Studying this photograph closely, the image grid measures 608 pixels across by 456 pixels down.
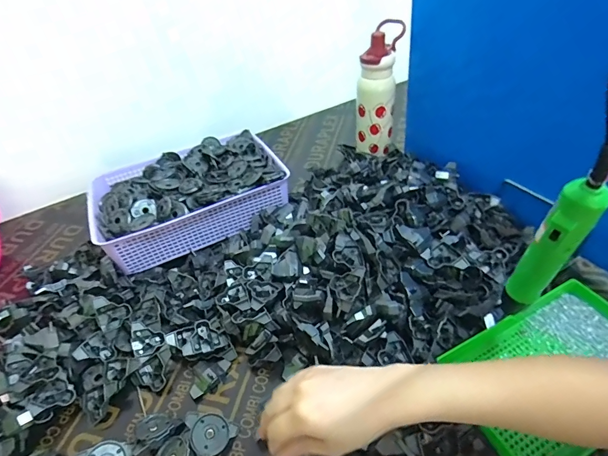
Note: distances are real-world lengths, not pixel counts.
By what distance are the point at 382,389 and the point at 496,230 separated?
0.375 metres

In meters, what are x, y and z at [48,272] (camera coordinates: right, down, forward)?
(-0.426, 0.074, 0.626)

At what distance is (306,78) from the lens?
746 mm

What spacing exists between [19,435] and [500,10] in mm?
769

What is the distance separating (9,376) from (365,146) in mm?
673

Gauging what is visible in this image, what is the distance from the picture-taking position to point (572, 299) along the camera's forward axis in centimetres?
50.2

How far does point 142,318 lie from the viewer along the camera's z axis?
21.40 inches

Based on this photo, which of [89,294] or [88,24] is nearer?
[89,294]

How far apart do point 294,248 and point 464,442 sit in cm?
32.0

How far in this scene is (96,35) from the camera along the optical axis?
0.715 meters

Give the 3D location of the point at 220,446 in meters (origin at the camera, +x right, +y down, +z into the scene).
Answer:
(-0.093, 0.246, 0.423)

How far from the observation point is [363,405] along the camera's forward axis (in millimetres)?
313

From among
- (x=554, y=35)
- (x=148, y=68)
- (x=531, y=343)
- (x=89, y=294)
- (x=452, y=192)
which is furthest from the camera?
(x=148, y=68)

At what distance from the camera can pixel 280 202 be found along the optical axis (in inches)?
26.37

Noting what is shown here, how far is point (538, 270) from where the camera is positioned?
0.364m

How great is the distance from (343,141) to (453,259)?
45.5 centimetres

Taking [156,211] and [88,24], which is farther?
[88,24]

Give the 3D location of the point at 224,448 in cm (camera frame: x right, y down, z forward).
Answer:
(-9.0, 24.8, 42.3)

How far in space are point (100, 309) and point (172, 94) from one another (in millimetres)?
477

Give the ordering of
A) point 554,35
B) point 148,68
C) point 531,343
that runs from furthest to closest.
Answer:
point 148,68
point 531,343
point 554,35

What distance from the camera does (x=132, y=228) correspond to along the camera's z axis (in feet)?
1.964

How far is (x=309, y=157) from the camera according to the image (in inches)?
34.29

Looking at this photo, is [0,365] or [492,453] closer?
[492,453]
